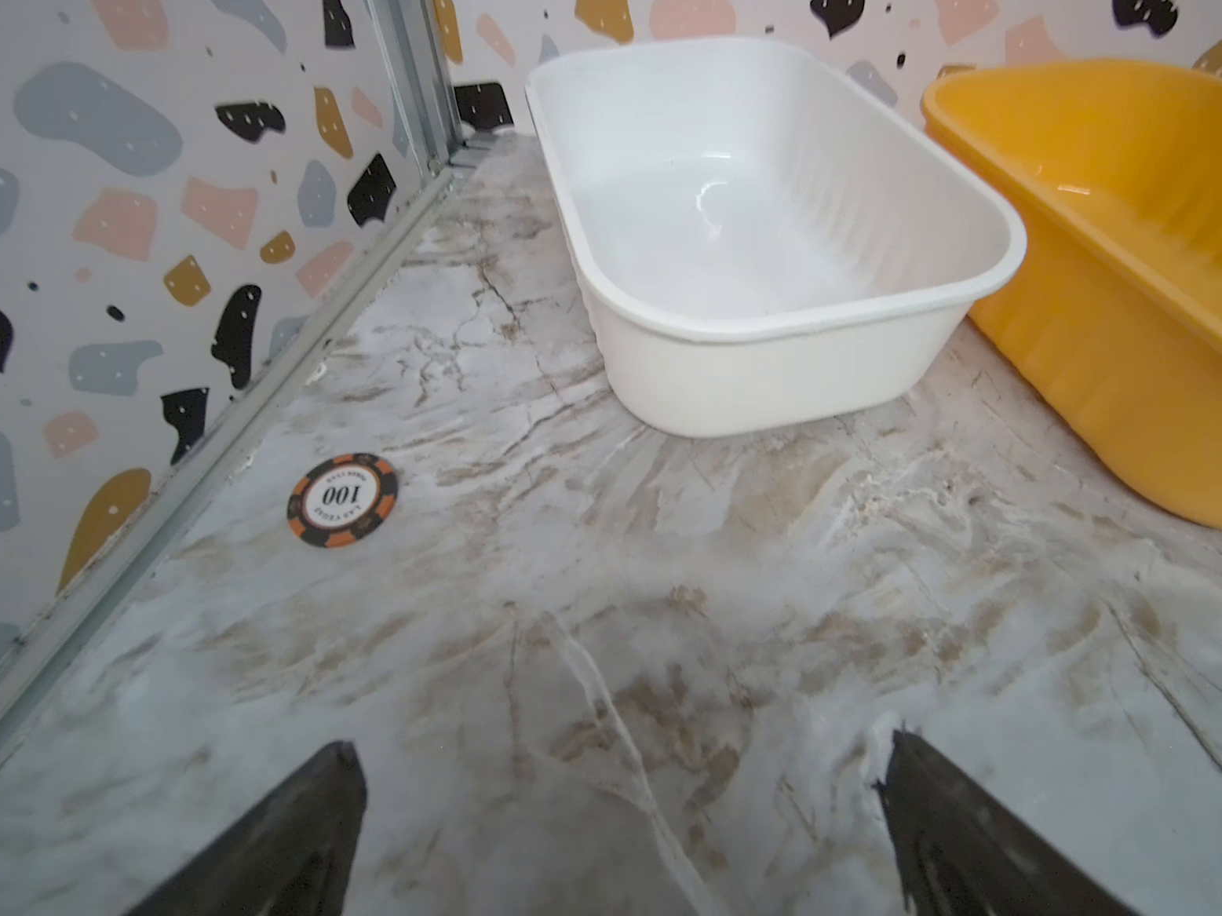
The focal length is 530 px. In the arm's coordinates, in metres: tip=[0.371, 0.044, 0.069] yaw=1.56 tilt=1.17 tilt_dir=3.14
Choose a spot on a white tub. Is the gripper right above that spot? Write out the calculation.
White tub: at (791, 246)
Going straight down, the gripper lands at: (625, 819)
Gap right in the image ~ 0.093 m
Gap up in the image ~ 0.253 m
Image right, in the arm's axes = (cos(yaw), sin(yaw)) = (cos(1.56), sin(1.56)) = (0.011, 1.000)
Image up, in the arm's axes = (-sin(yaw), cos(yaw)) = (-1.000, 0.011)
Move = gap right * image right + gap up * image up = 0.093 * (0.011, 1.000) + 0.253 * (-1.000, 0.011) = (-0.252, 0.096) m
New position = tip + move = (0.371, 0.044) + (-0.252, 0.096) = (0.119, 0.140) m
Distance to move = sqrt((-0.252)**2 + 0.096**2) = 0.270 m
Lined up (within 0.02 m)? 0.270 >= 0.02, so no
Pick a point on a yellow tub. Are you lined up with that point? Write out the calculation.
Yellow tub: at (1189, 312)
Going straight down, the gripper lands at: (625, 819)
Gap right in the image ~ 0.171 m
Gap up in the image ~ 0.112 m
Image right, in the arm's axes = (cos(yaw), sin(yaw)) = (cos(1.56), sin(1.56)) = (0.011, 1.000)
Image up, in the arm's axes = (-sin(yaw), cos(yaw)) = (-1.000, 0.011)
Move = gap right * image right + gap up * image up = 0.171 * (0.011, 1.000) + 0.112 * (-1.000, 0.011) = (-0.110, 0.172) m
New position = tip + move = (0.371, 0.044) + (-0.110, 0.172) = (0.261, 0.216) m
Distance to move = sqrt((-0.110)**2 + 0.172**2) = 0.204 m
Lined up (within 0.02 m)? 0.204 >= 0.02, so no
